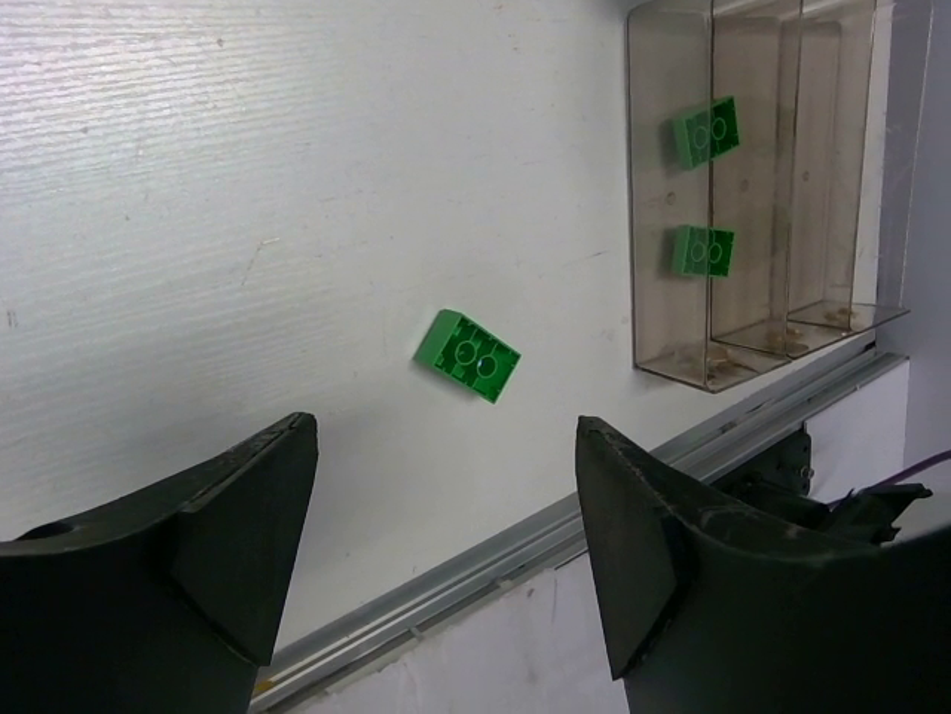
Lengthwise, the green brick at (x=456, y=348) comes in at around 5.1 centimetres.
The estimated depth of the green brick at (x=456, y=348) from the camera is 30.3 centimetres.
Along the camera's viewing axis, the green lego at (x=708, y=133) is 35.5 centimetres out.
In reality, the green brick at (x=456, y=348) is 3.1 centimetres wide.
